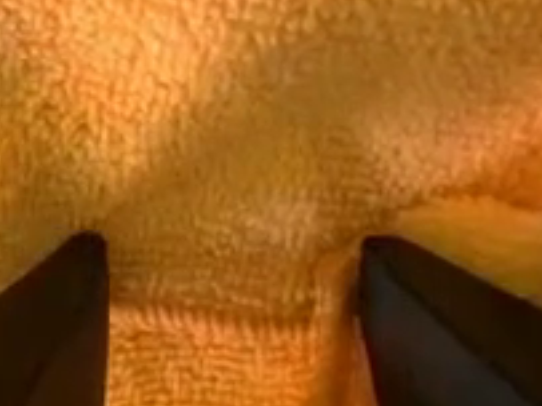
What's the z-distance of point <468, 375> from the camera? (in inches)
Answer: 3.2 inches.
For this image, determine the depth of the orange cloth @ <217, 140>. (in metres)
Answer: 0.096 metres.
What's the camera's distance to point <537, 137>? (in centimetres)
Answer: 9.7 centimetres.
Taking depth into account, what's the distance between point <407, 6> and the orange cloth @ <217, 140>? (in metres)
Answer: 0.025 metres.
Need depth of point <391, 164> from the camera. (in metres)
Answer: 0.101 metres.
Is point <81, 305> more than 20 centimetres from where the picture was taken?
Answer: No.
